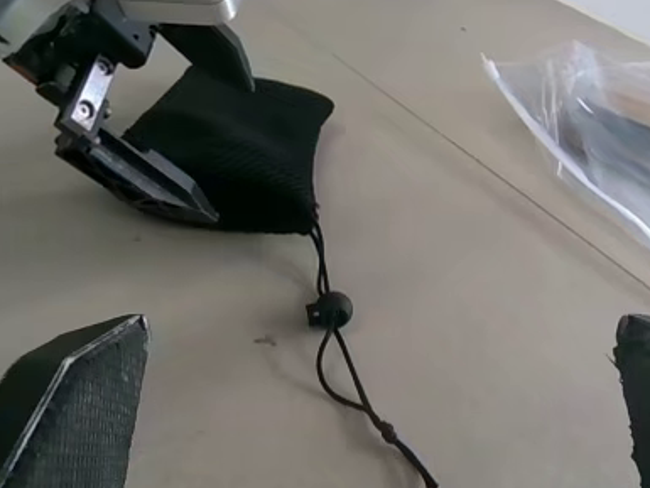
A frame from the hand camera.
Q: Let me know whether the spot at pixel column 502, row 174 is farther from the camera than 23cm. Yes or no?
A: Yes.
Q: What's the extra depth of the spot at pixel column 453, row 380 beyond the spot at pixel column 254, row 448 in centimetres? Round it.
A: 4
Q: Need to know if the spot at pixel column 522, row 196 is further from the camera than the spot at pixel column 169, row 259. Yes or no?
A: Yes.
Q: what depth is the spot at pixel column 635, row 149 at
Use centimetres. Round it.
A: 42
Q: Say the depth of the spot at pixel column 514, row 179. Use centimetres. Round it.
A: 41
Q: dist the spot at pixel column 502, row 174 to the spot at pixel column 169, row 259 in centimetres? Round it.
A: 22
Q: How far are the spot at pixel column 453, row 380 and the spot at pixel column 635, row 149 from each other in centimetres? Round it.
A: 23
